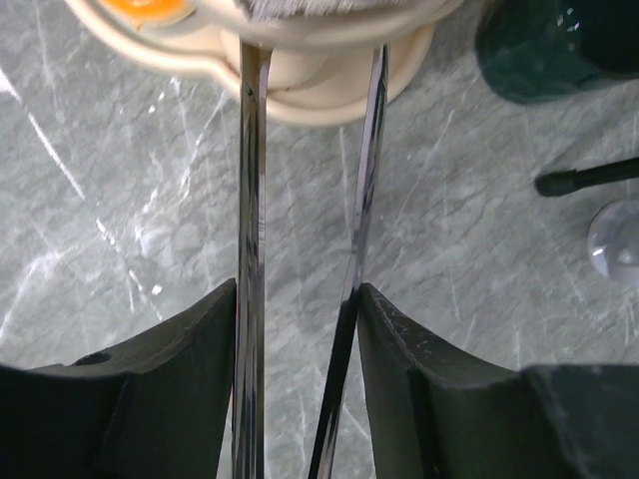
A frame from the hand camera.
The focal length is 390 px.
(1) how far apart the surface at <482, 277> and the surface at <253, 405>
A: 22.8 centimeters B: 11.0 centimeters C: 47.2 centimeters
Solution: A
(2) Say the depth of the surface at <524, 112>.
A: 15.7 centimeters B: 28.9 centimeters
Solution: B
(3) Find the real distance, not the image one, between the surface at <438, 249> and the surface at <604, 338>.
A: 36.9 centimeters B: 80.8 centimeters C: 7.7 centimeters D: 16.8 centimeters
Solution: D
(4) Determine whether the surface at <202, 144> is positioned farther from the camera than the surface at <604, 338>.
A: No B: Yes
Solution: A
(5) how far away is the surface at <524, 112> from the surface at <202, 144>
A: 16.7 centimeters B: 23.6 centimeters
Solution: B
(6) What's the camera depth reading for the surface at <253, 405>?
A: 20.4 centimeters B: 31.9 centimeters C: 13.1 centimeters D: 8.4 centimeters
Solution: C
